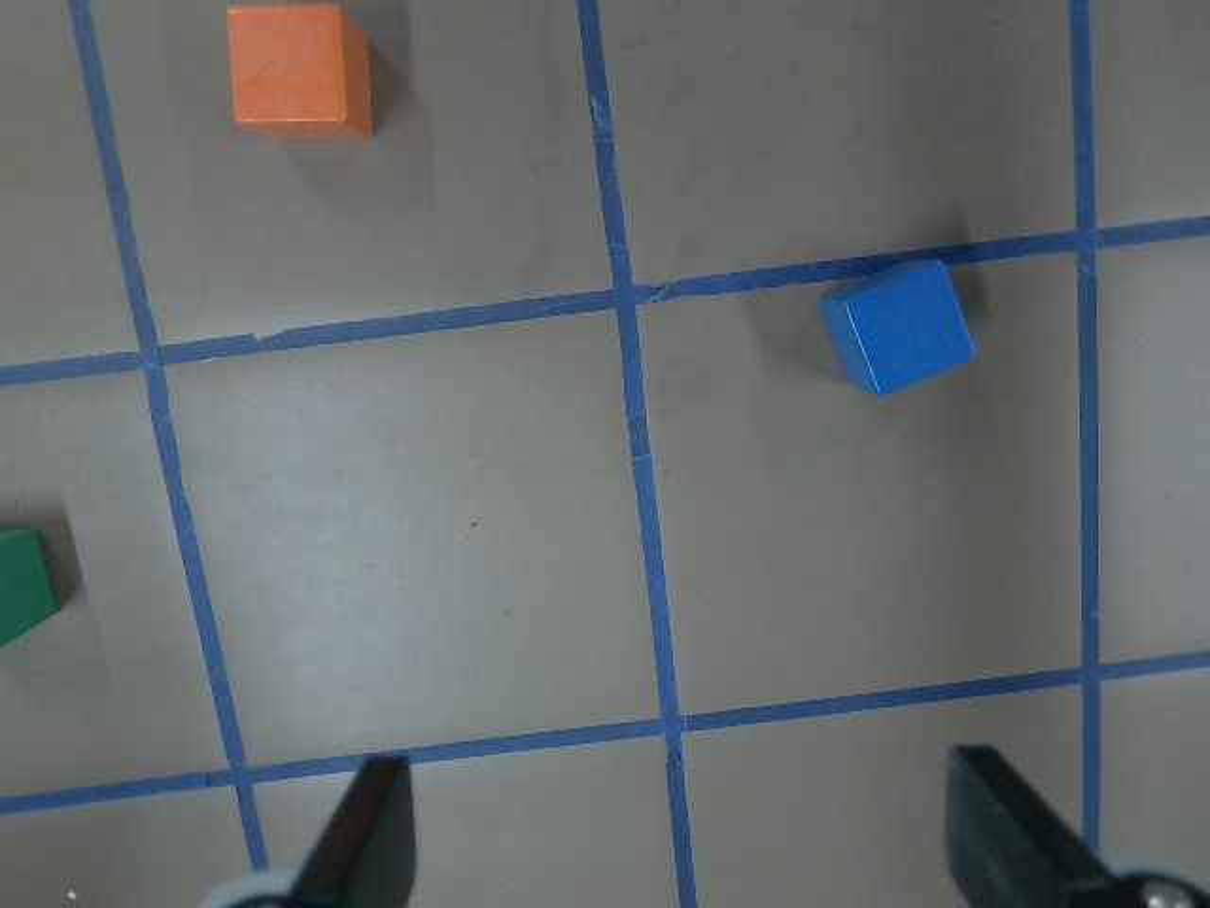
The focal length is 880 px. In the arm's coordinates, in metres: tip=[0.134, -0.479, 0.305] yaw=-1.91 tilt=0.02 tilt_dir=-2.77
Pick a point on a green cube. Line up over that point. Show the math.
Green cube: at (27, 600)
Going straight down, the gripper lands at: (625, 490)
Gap right in the picture ≈ -0.310 m
Gap up in the picture ≈ -0.047 m
Picture right, in the arm's axes = (cos(yaw), sin(yaw)) = (cos(-1.91), sin(-1.91)) = (-0.333, -0.943)
Picture up, in the arm's axes = (-sin(yaw), cos(yaw)) = (0.943, -0.333)
Move = gap right · picture right + gap up · picture up = -0.310 · (-0.333, -0.943) + (-0.047) · (0.943, -0.333) = (0.059, 0.308) m
Target = tip + move = (0.134, -0.479) + (0.059, 0.308) = (0.193, -0.171) m
Length of the move = √(0.059² + 0.308²) = 0.314 m
Lined up to begin with (within 0.02 m)? 0.314 ≥ 0.02, so no
